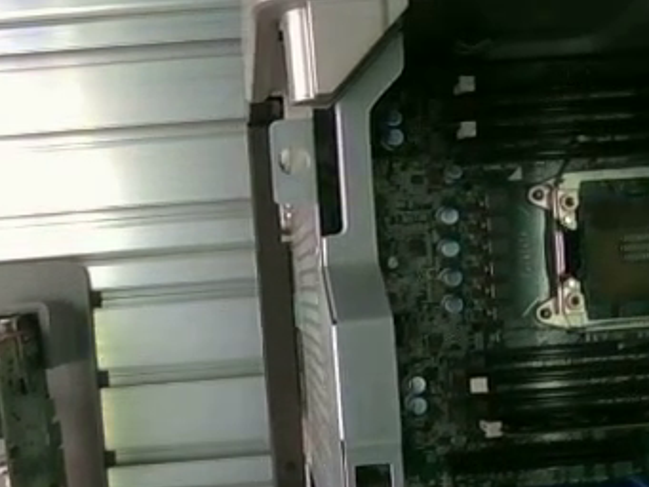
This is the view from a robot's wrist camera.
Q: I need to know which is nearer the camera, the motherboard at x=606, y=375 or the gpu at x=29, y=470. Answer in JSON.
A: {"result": "gpu"}
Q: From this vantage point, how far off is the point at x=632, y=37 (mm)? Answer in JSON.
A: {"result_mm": 354}
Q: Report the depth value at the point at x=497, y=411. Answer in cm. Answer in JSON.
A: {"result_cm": 35.2}
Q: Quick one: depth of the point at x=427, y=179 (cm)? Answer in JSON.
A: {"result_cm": 36.1}
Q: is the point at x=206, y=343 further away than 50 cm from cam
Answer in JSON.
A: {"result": false}
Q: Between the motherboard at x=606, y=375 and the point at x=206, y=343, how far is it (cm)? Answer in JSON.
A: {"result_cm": 19.2}
